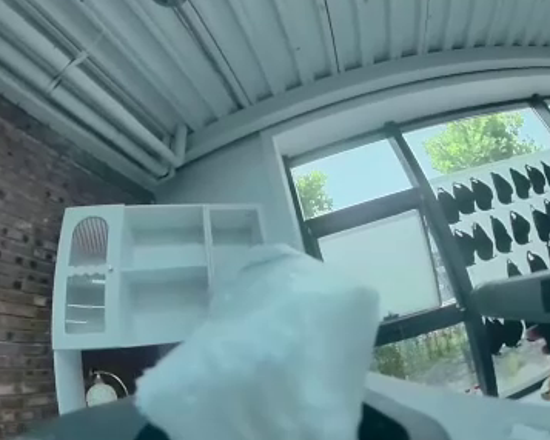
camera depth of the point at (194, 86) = 1.54 metres
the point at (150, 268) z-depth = 0.92 metres
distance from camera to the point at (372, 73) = 1.52 metres
